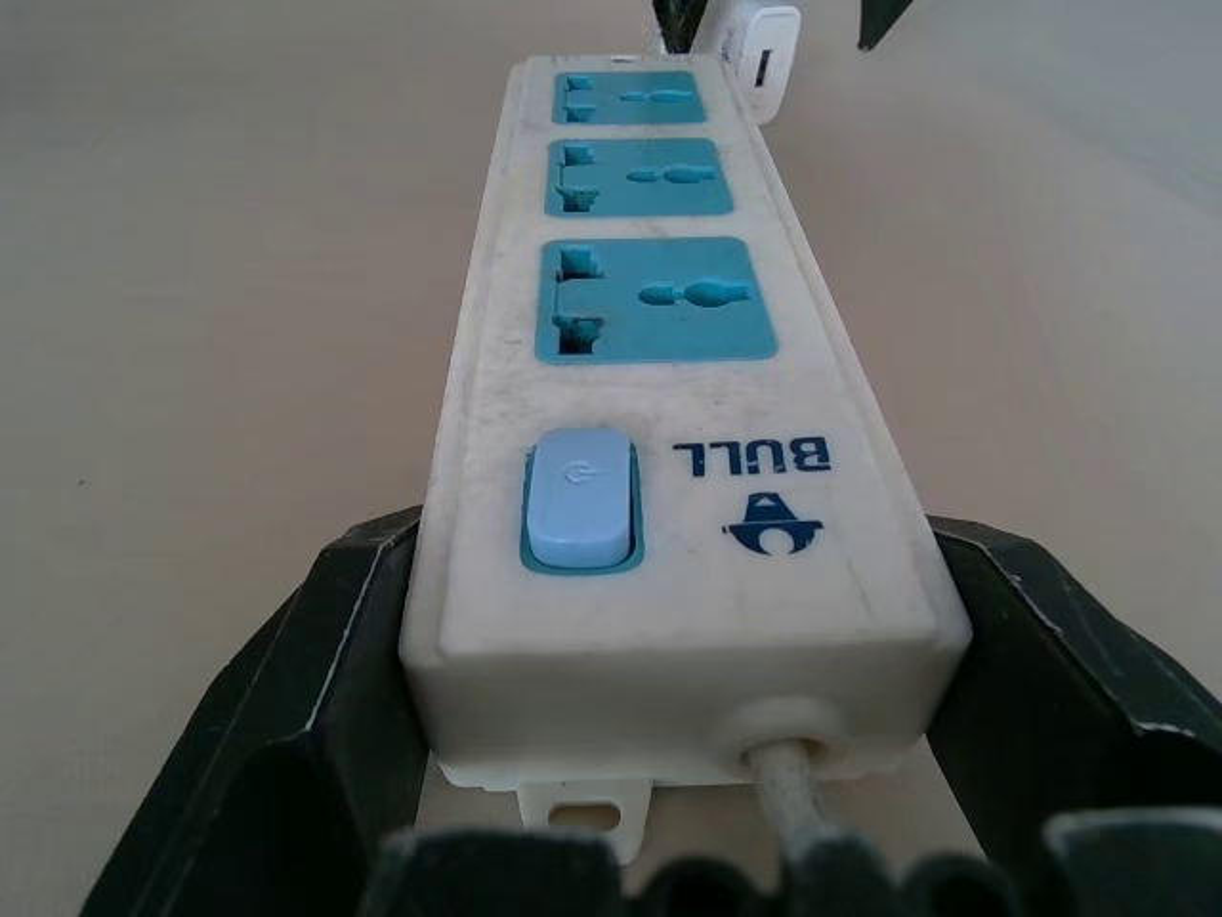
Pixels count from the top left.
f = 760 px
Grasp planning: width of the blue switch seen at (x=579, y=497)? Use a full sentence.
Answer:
The estimated width of the blue switch seen at (x=579, y=497) is 0.010 meters.
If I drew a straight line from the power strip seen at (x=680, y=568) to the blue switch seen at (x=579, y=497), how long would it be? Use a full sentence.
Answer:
The Euclidean distance from the power strip seen at (x=680, y=568) to the blue switch seen at (x=579, y=497) measures 0.012 meters.
